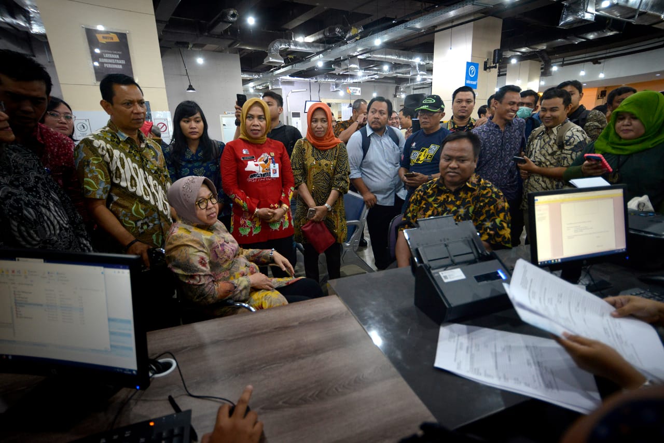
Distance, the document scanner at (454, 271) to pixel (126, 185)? ~46.7 inches
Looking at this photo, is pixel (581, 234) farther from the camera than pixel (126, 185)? no
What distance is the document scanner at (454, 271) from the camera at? ~38.9 inches
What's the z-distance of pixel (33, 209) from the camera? ~40.7 inches
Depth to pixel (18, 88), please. ~46.7 inches
